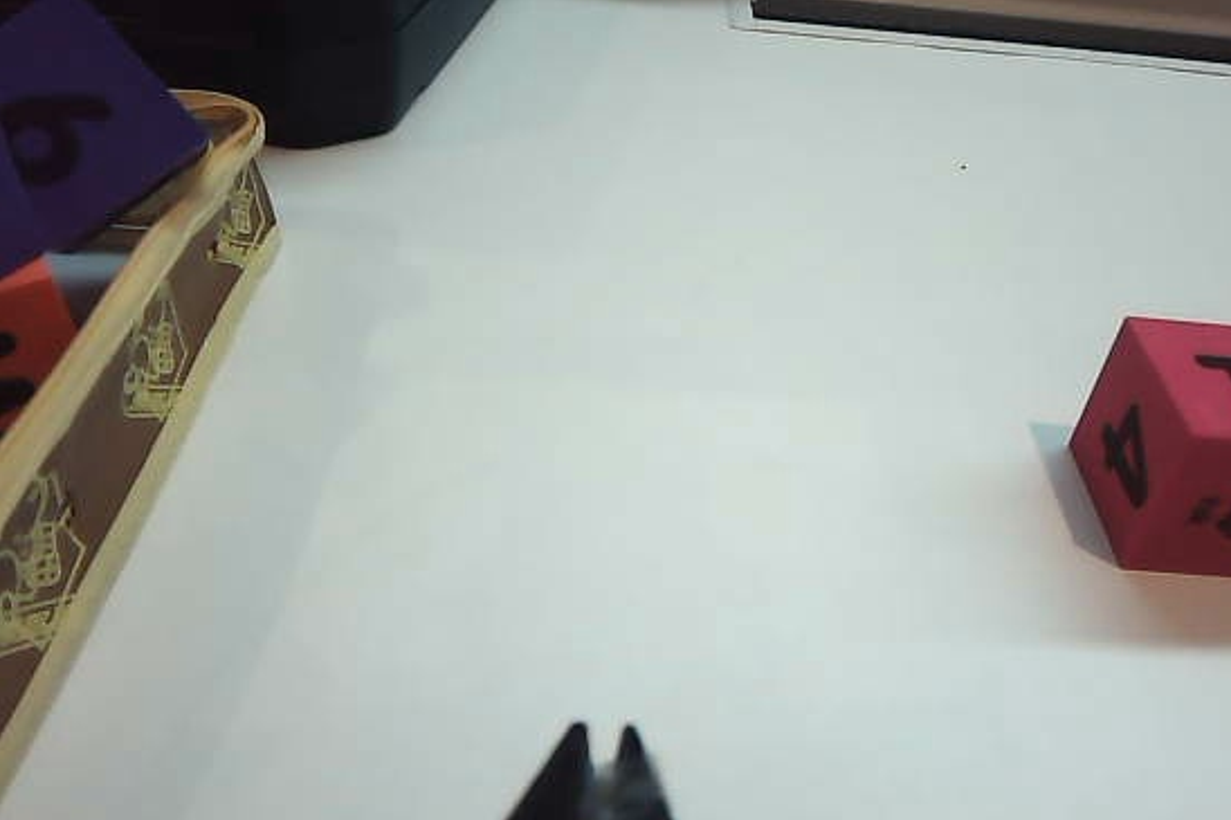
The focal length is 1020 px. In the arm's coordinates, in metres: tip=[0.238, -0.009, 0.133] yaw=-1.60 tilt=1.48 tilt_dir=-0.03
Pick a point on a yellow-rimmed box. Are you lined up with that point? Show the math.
Yellow-rimmed box: at (153, 344)
Going straight down, the gripper lands: below the image
Offset right in the image ≈ -0.133 m
Offset up in the image ≈ 0.168 m
Image right, in the arm's axes = (cos(yaw), sin(yaw)) = (cos(-1.60), sin(-1.60)) = (-0.029, -1.000)
Image up, in the arm's axes = (-sin(yaw), cos(yaw)) = (1.000, -0.029)
Move = offset right × image right + offset up × image up = -0.133 × (-0.029, -1.000) + 0.168 × (1.000, -0.029) = (0.172, 0.128) m
New position = tip + move = (0.238, -0.009) + (0.172, 0.128) = (0.410, 0.119) m
Distance to move = √(0.172² + 0.128²) = 0.214 m
Lined up (within 0.02 m)? 0.214 ≥ 0.02, so no
